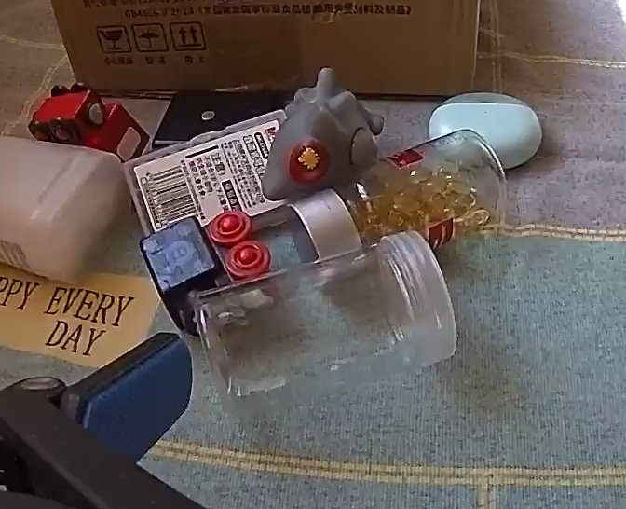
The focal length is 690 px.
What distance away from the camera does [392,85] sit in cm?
38.8

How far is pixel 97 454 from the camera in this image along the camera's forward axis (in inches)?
3.02

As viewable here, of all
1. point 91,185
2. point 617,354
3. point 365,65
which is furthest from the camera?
point 365,65

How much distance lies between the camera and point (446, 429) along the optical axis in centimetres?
26.0

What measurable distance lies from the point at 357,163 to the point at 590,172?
0.436 ft

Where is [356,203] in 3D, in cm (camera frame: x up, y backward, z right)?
(2.1, -29.1, 1.8)

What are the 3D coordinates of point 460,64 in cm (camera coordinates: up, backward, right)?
(10.5, -37.0, 8.1)

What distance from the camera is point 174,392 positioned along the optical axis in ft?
0.418

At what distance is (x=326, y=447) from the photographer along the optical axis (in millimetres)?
261

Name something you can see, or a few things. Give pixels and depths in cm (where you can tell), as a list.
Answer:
- clear empty jar (327, 319)
- red toy car (81, 123): 33.2 cm
- labelled flat pack (197, 171): 33.7 cm
- grey toy shark (319, 147): 29.5 cm
- white plastic container (36, 211): 30.4 cm
- pale blue oval case (484, 126)

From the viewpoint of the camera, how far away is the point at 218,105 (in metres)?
0.394

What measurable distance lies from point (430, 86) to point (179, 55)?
149 mm

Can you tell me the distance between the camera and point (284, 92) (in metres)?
0.403

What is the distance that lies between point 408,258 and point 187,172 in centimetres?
13.4

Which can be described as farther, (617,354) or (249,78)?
(249,78)

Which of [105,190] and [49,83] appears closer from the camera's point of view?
[105,190]

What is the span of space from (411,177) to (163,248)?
112 mm

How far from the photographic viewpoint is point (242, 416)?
0.898 feet
